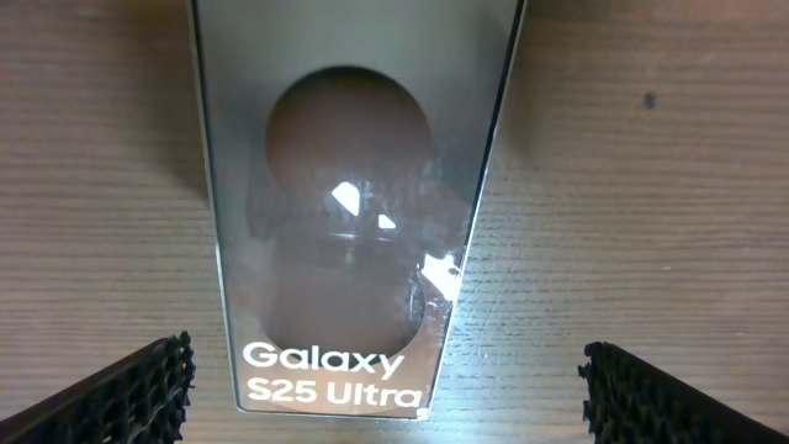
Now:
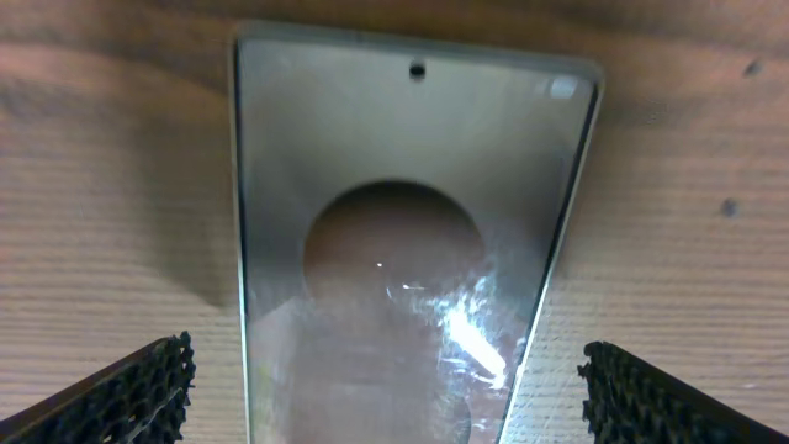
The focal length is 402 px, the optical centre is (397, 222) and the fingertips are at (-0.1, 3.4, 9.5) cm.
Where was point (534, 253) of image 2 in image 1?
[476, 140]
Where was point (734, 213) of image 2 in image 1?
[654, 106]
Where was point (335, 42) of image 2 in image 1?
out of view
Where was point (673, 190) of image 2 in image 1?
[601, 84]
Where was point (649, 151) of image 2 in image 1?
[580, 45]
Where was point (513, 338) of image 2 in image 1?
[458, 221]
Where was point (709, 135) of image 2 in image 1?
[633, 28]
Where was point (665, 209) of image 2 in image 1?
[594, 102]
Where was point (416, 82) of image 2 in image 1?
out of view
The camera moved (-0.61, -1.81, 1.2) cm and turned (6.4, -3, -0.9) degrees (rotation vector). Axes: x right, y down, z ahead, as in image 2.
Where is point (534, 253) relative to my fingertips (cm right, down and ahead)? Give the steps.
Same point in image 1: (476, 140)
Lens distortion: small
Corrected for the turn = (476, 140) rotated by (-6.4, 3, 0.9) degrees = (498, 187)
Parallax in y = 187 - 253 = -66 px
Pixels from centre = 187 - 222 = -35 px
Depth = (focal length * move down - pixels from centre * move ahead) / parallax = (402 * (-1.81) - (-35) * 1.2) / (-66) = (-727.62 - (-42)) / (-66) = -685.62 / (-66) = 10.4 cm
Right of the camera = (x - centre x) * depth / focal length = (534 - 397) * 10.4 / 402 = 3.5 cm
Down from the camera = (y - centre y) * depth / focal length = (253 - 222) * 10.4 / 402 = 0.8 cm
From the fingertips = (right, down, depth) - fingertips = (3.5, 0.8, 10.4) - (-0.1, 3.4, 9.5) = (3.6, -2.6, 0.9) cm
Would the fingertips close on that exact spot? no
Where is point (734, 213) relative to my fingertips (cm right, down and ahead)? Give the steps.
Same point in image 1: (654, 106)
Lens distortion: small
Corrected for the turn = (654, 106) rotated by (-6.4, 3, 0.9) degrees = (679, 154)
Parallax in y = 154 - 213 = -59 px
Pixels from centre = 154 - 222 = -68 px
Depth = (focal length * move down - pixels from centre * move ahead) / parallax = (402 * (-1.81) - (-68) * 1.2) / (-59) = (-727.62 - (-81.6)) / (-59) = -646.02 / (-59) = 10.9 cm
Right of the camera ~ 9.3 cm
Down from the camera ~ -0.2 cm
From the fingertips = (right, down, depth) - fingertips = (9.3, -0.2, 10.9) - (-0.1, 3.4, 9.5) = (9.4, -3.6, 1.4) cm
Would the fingertips close on that exact spot? no
